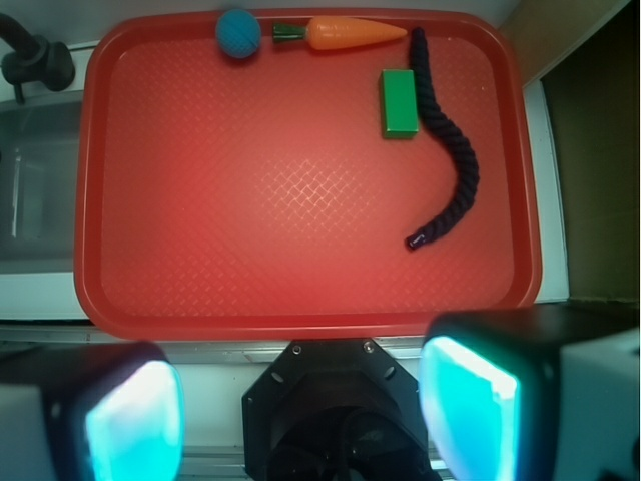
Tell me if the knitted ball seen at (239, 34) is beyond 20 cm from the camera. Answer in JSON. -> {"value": true}
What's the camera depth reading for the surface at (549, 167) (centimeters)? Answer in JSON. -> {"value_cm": 30.4}
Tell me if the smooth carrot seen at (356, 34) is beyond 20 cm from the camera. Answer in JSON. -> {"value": true}
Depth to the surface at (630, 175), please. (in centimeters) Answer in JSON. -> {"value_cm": 22.7}
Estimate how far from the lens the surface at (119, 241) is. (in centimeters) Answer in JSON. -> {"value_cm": 29.3}
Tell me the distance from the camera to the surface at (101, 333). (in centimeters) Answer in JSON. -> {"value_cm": 28.9}
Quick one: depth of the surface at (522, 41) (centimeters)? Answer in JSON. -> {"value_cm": 28.9}
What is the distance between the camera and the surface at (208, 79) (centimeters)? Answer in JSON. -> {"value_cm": 30.5}
